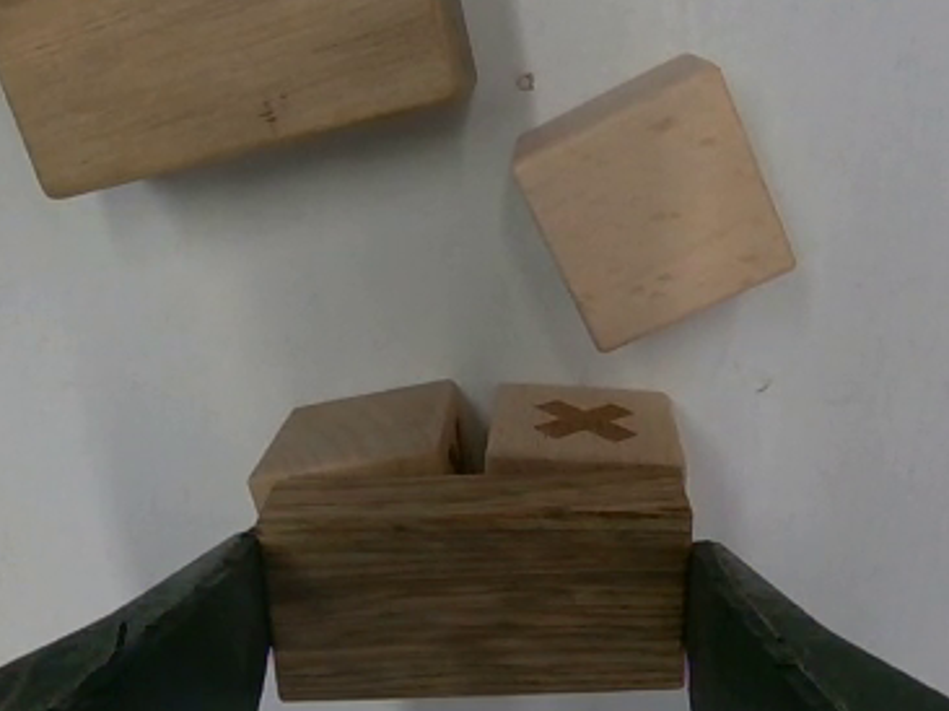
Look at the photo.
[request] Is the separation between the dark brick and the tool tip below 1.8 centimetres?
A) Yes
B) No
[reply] A) Yes
